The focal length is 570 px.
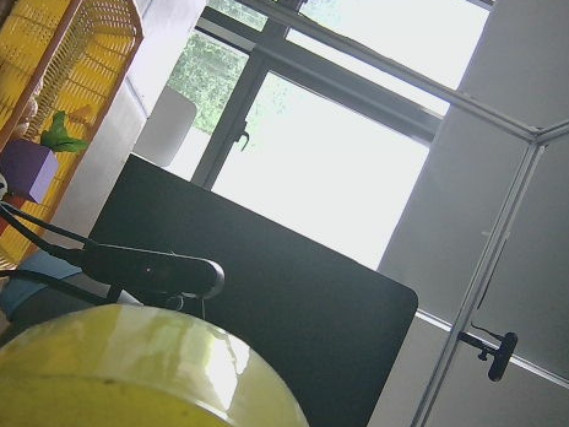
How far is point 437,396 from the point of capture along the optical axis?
1421 millimetres

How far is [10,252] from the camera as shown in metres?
0.784

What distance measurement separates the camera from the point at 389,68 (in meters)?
1.451

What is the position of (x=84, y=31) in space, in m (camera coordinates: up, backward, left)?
(0.252, -0.772, 0.277)

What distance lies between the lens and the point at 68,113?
0.805m

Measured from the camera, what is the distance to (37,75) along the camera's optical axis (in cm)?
55.9

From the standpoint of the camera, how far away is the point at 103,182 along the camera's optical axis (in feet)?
4.192

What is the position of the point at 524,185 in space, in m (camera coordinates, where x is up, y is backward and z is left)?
(0.071, -1.491, -0.611)

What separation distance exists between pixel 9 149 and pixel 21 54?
0.144 meters

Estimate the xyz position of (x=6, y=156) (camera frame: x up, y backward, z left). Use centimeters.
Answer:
(6.8, -66.5, 33.2)

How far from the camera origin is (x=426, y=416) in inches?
55.57

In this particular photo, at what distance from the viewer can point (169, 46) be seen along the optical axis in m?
1.290

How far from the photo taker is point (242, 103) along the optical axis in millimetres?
2923
